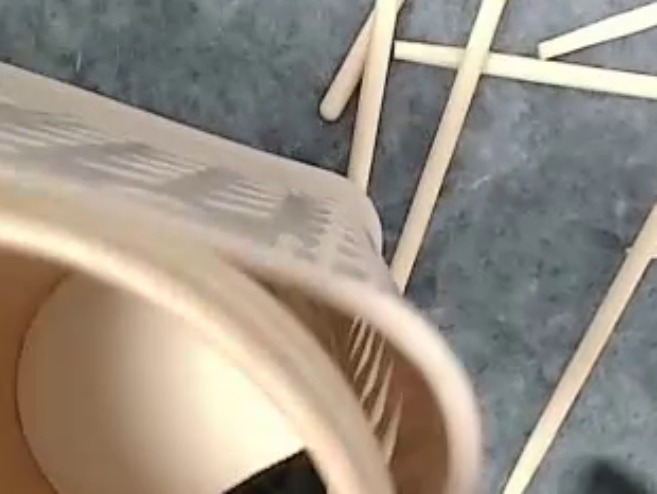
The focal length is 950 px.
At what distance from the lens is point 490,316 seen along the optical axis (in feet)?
0.839

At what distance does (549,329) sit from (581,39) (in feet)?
0.250

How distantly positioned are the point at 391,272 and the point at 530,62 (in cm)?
6.5

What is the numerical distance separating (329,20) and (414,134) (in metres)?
0.035

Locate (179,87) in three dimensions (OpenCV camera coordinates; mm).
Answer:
(-37, -39, 247)

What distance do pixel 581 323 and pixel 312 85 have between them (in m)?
0.095

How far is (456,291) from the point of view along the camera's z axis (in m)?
0.255

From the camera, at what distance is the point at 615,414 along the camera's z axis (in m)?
0.260

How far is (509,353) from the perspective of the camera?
0.257 metres

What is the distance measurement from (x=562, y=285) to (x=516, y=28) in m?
0.068

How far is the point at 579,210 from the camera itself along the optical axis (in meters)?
0.253

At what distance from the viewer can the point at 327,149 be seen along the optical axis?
0.250m

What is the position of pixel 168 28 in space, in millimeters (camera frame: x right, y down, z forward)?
(-39, -53, 245)

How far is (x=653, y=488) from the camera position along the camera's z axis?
0.263 metres

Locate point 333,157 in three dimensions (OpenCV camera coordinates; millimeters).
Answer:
(1, -23, 250)

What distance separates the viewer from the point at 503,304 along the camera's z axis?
25.5cm

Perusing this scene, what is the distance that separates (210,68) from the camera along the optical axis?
24.7 centimetres
